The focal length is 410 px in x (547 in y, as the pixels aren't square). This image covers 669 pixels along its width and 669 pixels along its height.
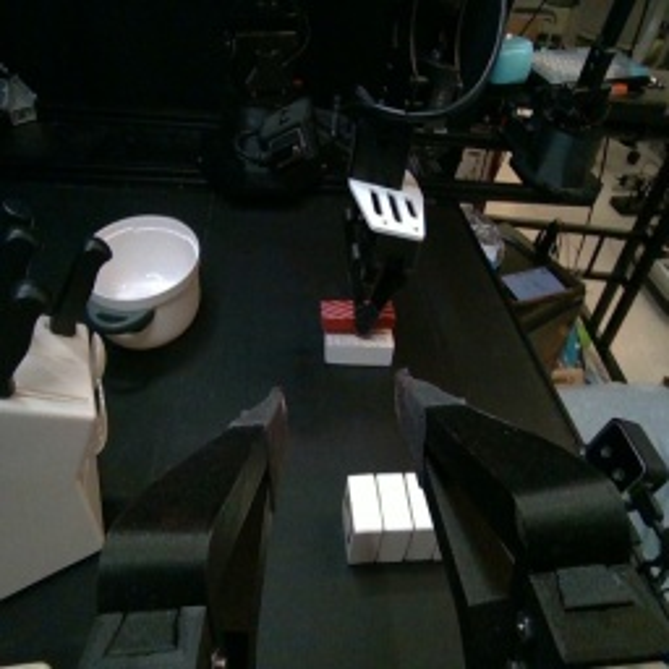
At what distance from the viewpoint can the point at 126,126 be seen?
709mm

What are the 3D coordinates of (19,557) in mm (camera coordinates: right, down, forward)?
(-208, 109, 267)

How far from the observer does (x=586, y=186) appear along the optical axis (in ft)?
1.93

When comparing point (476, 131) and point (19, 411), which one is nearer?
point (19, 411)

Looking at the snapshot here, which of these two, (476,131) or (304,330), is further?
(476,131)

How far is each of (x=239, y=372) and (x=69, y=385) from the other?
0.602 ft

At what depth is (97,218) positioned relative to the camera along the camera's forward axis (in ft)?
1.82

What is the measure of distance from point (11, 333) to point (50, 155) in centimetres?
54.8

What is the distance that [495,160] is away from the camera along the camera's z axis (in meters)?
0.75

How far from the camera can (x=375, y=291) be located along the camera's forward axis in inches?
14.84

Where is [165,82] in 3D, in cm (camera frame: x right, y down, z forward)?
(-29.2, -32.9, 69.8)

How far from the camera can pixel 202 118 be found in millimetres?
726

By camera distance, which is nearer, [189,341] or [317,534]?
[317,534]

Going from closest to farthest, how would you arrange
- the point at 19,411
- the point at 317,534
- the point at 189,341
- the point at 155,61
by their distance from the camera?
the point at 19,411 < the point at 317,534 < the point at 189,341 < the point at 155,61

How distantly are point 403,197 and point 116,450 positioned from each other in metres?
0.29

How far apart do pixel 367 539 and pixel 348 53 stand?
0.61 metres

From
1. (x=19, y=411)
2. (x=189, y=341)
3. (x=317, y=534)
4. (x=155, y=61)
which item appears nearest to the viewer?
(x=19, y=411)

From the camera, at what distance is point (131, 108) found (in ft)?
2.35

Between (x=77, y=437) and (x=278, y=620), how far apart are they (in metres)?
0.16

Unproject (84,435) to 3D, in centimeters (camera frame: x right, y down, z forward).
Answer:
(-15.2, 4.4, 24.6)

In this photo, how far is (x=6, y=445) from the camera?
0.754 ft

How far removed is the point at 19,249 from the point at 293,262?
0.35 m

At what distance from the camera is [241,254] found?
53.9 cm
